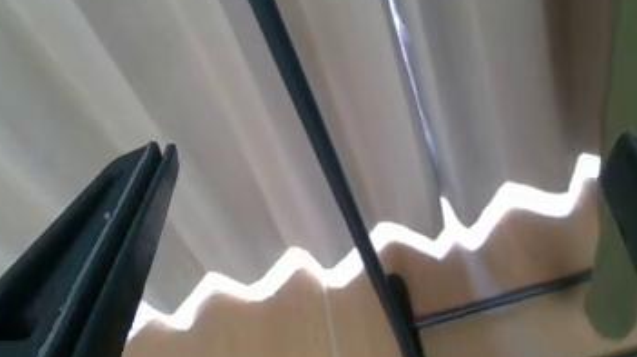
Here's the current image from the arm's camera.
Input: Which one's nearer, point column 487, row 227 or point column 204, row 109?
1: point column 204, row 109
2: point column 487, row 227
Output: 1
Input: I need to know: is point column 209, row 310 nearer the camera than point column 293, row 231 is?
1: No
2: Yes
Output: 1
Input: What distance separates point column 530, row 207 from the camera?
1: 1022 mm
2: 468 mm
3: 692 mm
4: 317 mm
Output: 1
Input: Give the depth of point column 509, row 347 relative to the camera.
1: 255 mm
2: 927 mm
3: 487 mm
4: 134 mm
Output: 2
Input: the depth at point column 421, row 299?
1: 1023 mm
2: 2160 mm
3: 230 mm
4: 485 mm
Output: 1
